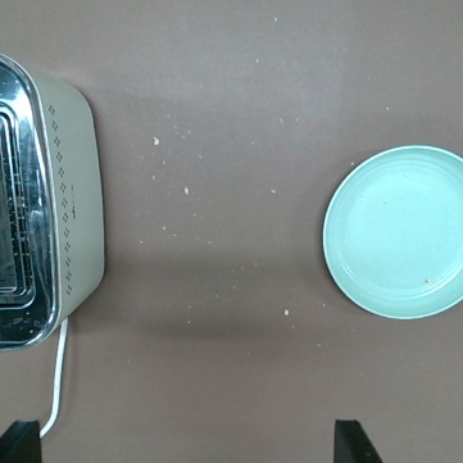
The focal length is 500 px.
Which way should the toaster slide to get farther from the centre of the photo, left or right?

left

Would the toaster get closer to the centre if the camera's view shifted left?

yes

